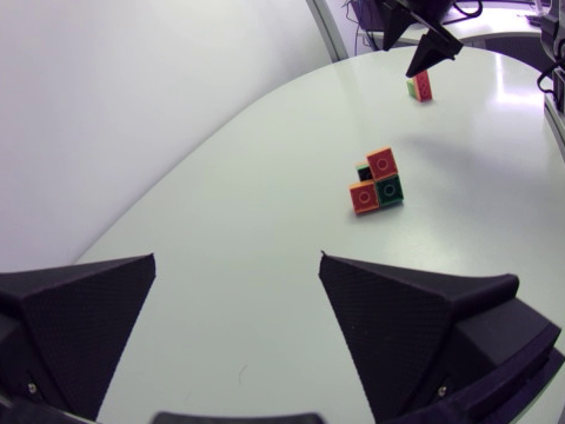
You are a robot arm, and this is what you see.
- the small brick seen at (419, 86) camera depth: 17 in.
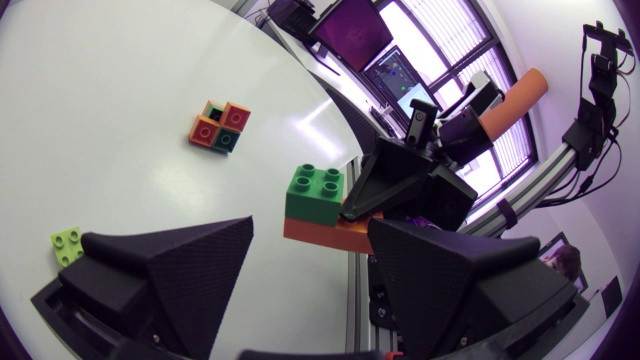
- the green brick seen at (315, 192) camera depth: 5 in.
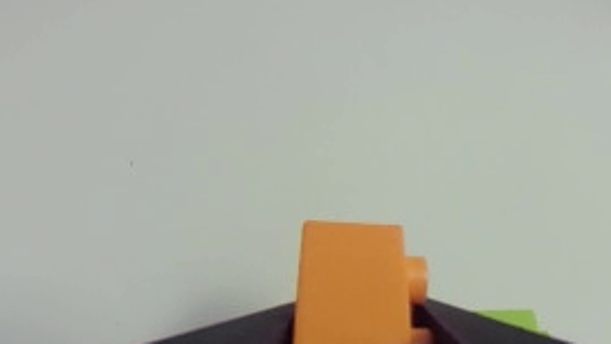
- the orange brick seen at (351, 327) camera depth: 4 in.
